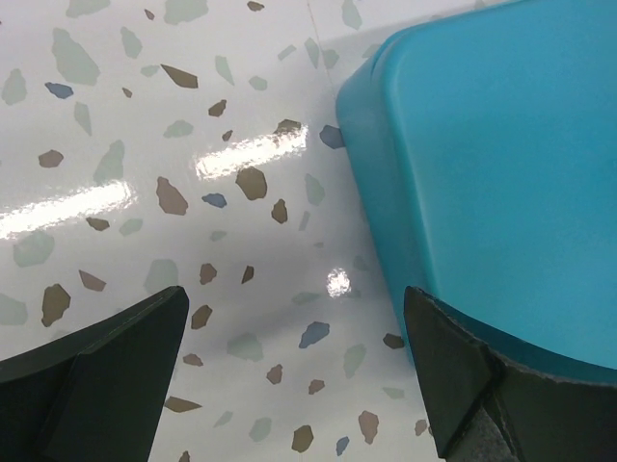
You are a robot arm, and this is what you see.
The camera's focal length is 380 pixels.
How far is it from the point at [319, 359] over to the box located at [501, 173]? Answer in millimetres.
~133 mm.

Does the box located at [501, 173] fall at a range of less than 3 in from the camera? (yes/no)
No.

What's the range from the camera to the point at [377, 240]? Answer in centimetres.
~19.8 cm.

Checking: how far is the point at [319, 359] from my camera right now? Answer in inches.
~8.2 in.

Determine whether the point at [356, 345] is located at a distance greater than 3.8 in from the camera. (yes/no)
Yes.

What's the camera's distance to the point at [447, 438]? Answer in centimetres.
~10.3 cm.

